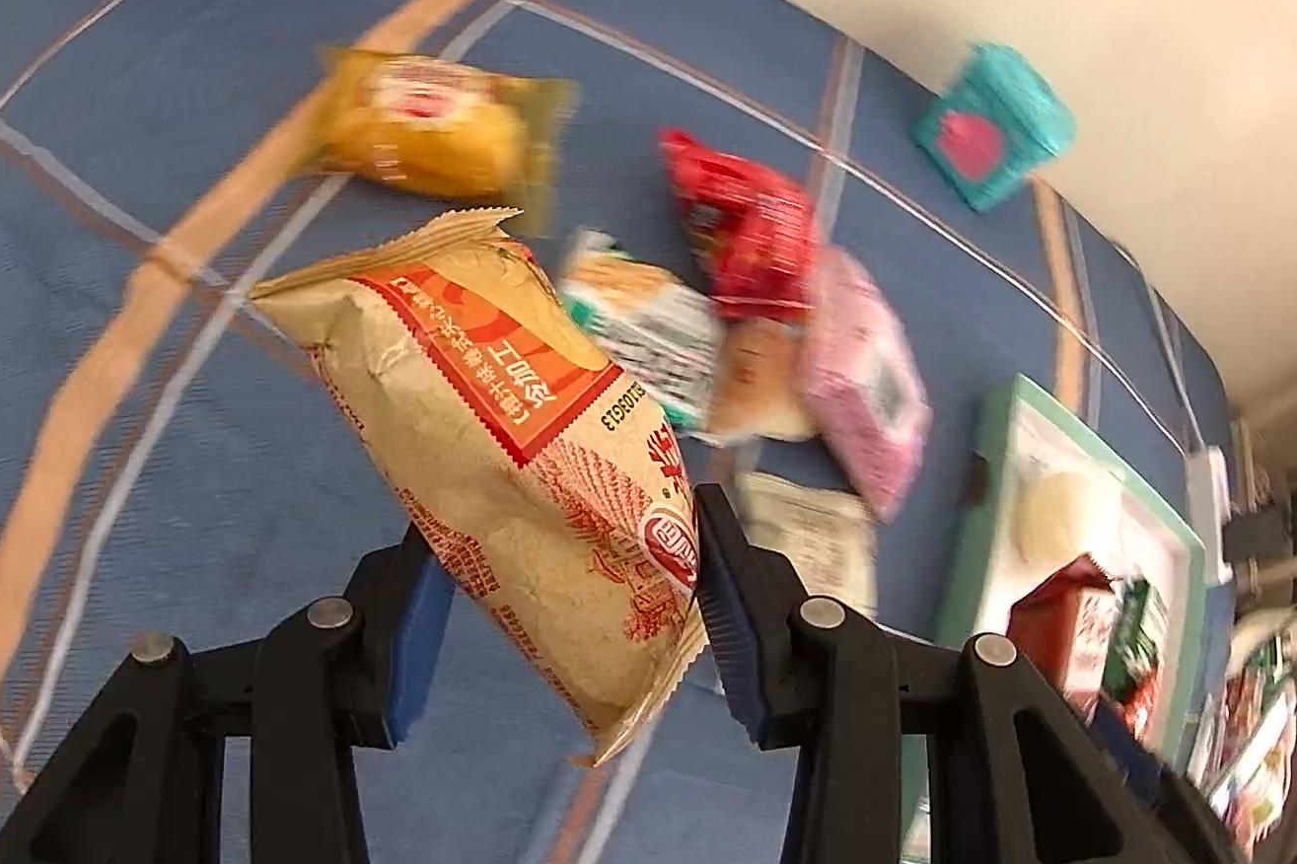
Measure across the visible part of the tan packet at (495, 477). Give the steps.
Physical span ≈ 4.1 cm
Edge pixels: (420, 531), (633, 380)
Span in the image = √((633 - 420)² + (531 - 380)²) = 261 px
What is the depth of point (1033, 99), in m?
0.260
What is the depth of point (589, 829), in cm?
15.6
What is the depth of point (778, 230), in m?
0.221
